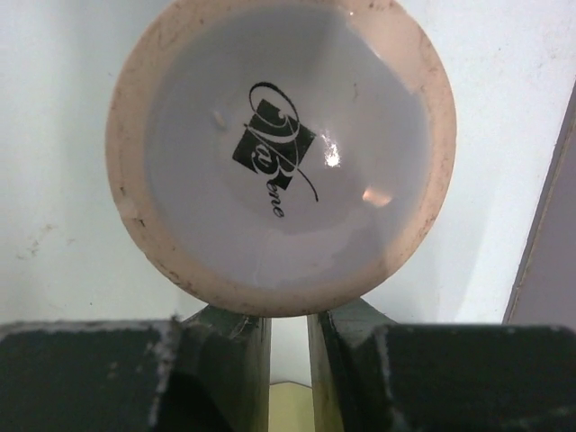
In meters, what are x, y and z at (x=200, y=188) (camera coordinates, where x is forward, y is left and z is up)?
(0.080, 0.021, 0.007)

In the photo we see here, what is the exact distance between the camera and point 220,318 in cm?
7.9

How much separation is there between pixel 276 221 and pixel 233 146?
0.020m

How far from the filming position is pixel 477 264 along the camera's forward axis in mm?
201

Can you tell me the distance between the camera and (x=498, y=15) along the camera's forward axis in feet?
0.520

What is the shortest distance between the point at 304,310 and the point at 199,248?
0.028 metres

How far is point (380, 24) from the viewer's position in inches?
2.90

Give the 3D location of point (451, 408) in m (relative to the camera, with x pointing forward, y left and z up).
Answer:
(0.029, -0.013, -0.016)

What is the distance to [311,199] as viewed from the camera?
0.084 meters

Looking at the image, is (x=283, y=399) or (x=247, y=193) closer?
(x=247, y=193)

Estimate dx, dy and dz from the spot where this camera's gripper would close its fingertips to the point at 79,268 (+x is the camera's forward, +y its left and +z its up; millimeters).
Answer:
(8, 95, -6)

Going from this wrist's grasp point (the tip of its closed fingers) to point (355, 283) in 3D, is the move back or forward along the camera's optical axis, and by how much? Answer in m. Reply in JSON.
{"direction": "back", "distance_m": 0.067}

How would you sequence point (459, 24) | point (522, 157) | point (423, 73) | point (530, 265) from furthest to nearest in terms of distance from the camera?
point (530, 265)
point (522, 157)
point (459, 24)
point (423, 73)

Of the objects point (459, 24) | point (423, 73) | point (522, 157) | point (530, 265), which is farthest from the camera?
point (530, 265)

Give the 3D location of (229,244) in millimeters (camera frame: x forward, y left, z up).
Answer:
(81, 15, -6)

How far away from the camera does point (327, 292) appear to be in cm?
8.2

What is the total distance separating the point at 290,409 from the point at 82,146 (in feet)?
0.539

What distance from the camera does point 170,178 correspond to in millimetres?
77

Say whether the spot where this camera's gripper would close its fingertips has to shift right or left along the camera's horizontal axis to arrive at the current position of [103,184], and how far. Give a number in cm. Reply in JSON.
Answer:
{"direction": "left", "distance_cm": 7.8}

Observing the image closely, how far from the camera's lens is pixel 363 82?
0.255ft

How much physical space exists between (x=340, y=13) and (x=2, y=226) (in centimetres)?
15.7

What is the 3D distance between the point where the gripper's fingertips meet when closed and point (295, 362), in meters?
0.080

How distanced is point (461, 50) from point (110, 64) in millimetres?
151

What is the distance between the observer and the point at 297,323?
18.9 centimetres

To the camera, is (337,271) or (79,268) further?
(79,268)

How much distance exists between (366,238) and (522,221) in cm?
16.2

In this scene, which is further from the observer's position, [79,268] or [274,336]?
[274,336]
